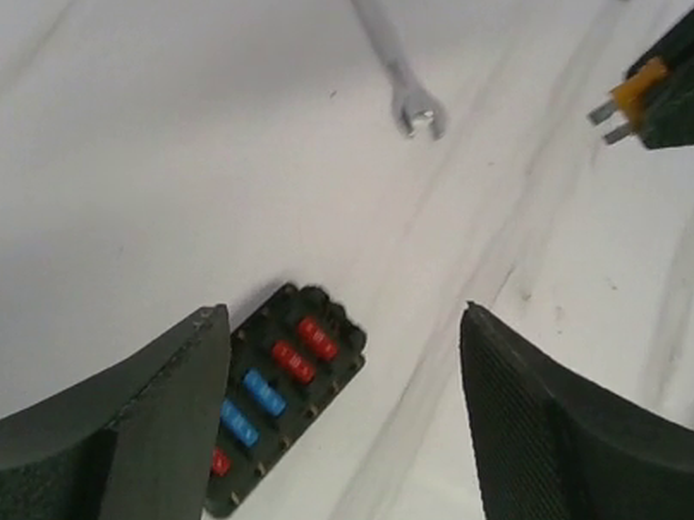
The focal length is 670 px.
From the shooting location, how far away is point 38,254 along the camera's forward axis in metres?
0.281

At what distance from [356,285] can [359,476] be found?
8.9 centimetres

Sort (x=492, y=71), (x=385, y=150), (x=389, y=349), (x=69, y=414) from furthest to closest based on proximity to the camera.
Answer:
(x=492, y=71) → (x=385, y=150) → (x=389, y=349) → (x=69, y=414)

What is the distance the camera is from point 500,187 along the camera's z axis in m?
0.394

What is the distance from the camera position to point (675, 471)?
0.056 metres

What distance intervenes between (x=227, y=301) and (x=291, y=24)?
0.170m

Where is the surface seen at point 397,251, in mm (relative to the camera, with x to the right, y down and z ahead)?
(26, -5, 350)

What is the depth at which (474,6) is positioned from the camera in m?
0.443

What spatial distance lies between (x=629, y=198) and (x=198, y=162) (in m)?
0.277

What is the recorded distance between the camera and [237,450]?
255 millimetres

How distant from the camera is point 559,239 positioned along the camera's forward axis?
39.7 centimetres

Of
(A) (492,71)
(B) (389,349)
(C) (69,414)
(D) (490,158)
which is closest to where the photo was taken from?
(C) (69,414)

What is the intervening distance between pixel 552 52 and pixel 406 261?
0.689 feet

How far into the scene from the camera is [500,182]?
0.395 m

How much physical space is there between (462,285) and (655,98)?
0.216 m

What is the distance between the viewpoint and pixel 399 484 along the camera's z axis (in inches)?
12.08

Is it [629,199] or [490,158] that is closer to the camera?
[490,158]

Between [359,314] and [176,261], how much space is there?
0.299ft

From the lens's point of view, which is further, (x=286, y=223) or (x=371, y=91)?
(x=371, y=91)

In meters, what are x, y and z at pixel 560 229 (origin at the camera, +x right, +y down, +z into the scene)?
(0.127, -0.019, 0.401)

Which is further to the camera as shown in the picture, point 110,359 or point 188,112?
point 188,112

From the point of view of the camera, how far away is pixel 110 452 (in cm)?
7.8

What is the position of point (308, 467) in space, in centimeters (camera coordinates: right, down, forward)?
(-1.7, 9.0, 29.4)
